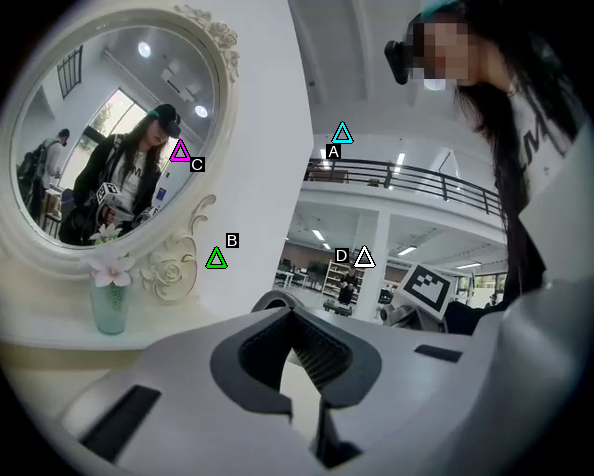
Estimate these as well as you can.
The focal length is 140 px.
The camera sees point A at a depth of 10.8 ft.
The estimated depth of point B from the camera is 1.3 ft.
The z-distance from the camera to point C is 0.8 ft.
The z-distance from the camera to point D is 16.4 ft.
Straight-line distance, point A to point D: 14.0 ft.
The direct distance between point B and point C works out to 1.0 ft.
